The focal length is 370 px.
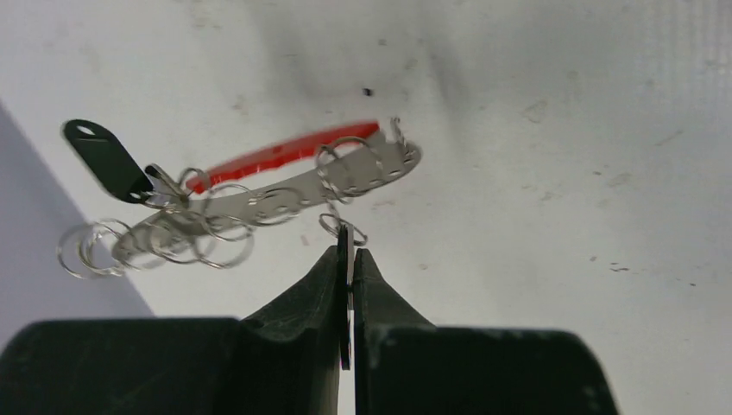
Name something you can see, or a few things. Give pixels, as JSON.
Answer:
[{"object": "keyring", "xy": [286, 194]}, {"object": "thin pale key", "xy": [350, 259]}, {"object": "dark-headed key", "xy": [107, 159]}]

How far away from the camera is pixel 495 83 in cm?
20.3

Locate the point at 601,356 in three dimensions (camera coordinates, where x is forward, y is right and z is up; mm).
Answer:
(270, 173, -105)

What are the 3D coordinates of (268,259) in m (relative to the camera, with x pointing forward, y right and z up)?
(0.375, -0.096, -0.048)

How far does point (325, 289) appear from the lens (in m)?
0.098

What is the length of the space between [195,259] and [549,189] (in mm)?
378

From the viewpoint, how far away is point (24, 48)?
0.358m

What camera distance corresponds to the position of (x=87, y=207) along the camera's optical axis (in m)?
0.477

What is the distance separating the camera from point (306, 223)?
1.060ft

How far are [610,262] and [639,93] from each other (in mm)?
104

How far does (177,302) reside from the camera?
515 mm

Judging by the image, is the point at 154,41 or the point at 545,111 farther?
the point at 154,41

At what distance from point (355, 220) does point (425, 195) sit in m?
0.066

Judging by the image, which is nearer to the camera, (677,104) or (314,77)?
(677,104)

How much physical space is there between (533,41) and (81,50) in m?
0.367

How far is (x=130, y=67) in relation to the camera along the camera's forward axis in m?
0.312

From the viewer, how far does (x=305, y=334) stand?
6.4cm

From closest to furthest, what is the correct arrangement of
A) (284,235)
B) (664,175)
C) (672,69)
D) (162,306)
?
(672,69) < (664,175) < (284,235) < (162,306)
